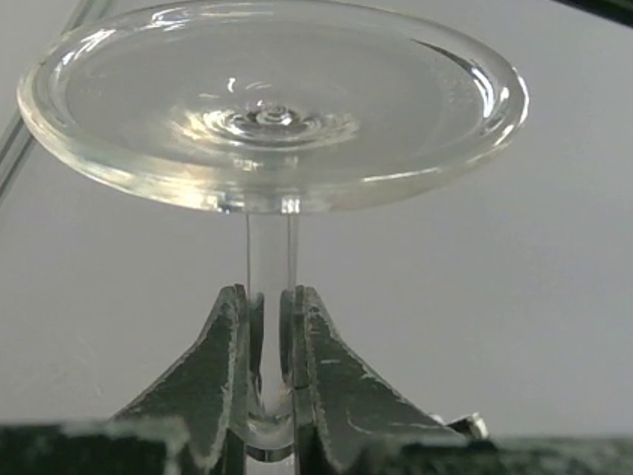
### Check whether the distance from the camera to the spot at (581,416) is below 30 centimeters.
no

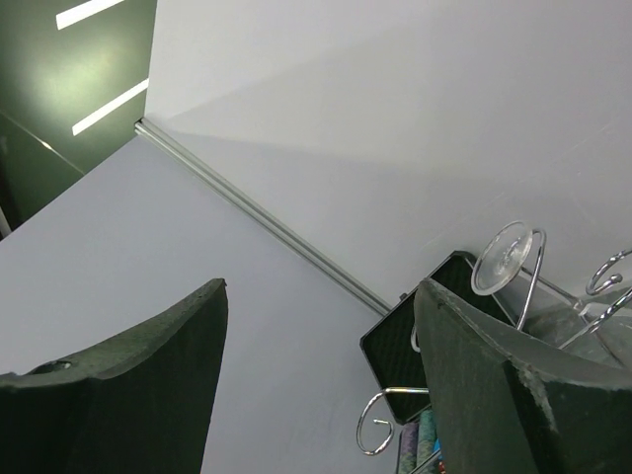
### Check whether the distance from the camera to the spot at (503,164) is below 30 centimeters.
no

